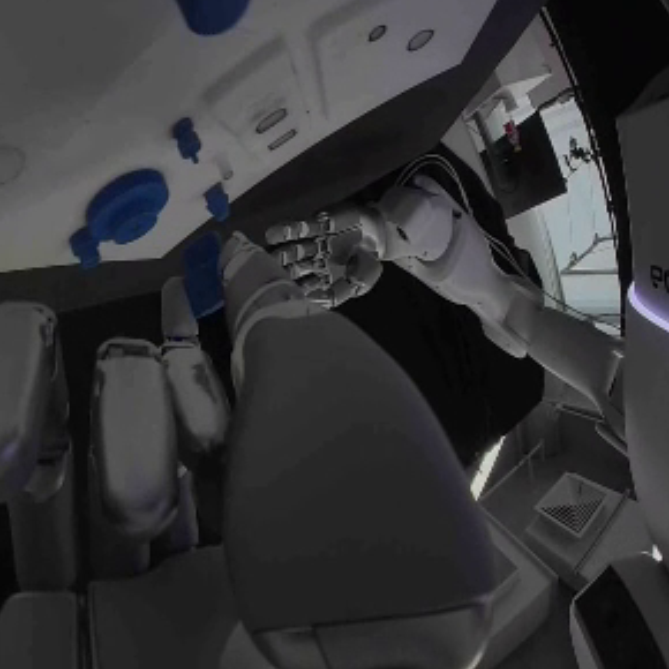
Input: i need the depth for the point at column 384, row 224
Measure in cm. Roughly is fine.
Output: Roughly 42 centimeters.
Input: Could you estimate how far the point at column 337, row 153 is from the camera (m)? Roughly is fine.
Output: Roughly 0.39 meters.
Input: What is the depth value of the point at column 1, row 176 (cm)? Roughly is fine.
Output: Roughly 8 centimeters.
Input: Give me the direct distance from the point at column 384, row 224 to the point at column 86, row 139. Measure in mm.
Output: Roughly 364 millimeters.
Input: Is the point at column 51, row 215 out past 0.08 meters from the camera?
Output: Yes.
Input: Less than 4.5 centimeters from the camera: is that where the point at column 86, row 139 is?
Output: No.
